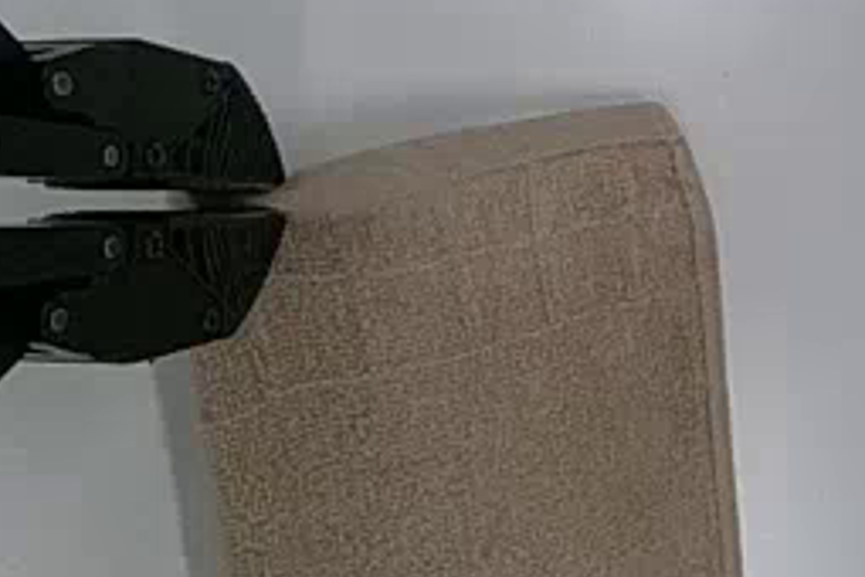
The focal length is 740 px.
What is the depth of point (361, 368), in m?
0.215
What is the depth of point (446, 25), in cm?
22.8
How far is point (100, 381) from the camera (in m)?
0.194
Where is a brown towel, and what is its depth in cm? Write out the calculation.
Position in the image: (466, 408)
Opposite edges: (202, 394), (720, 354)
Size in the image = √((720 - 202)² + (394 - 354)²) = 520 px
Physical size ≈ 17.1 cm
Distance from the camera = focal length × physical size / size in the image = 740 × 17.1 / 520 = 24.3 cm
